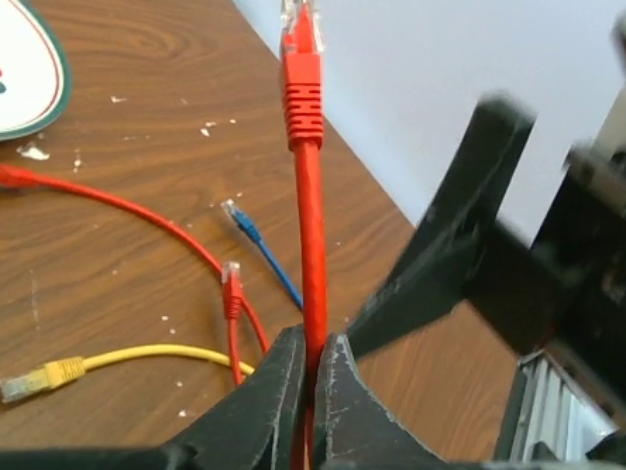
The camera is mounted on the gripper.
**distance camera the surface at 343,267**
Maybe 56.7cm.

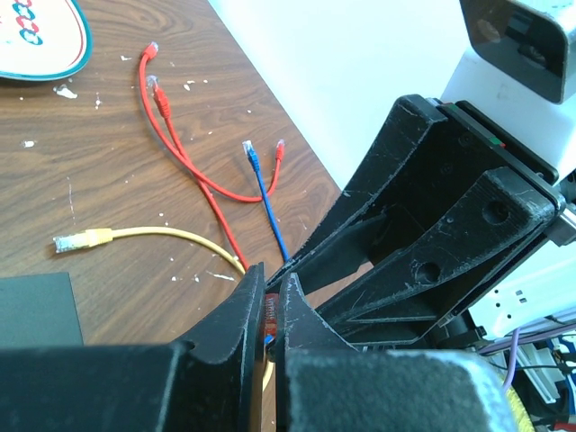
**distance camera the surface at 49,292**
Maybe 21.6cm.

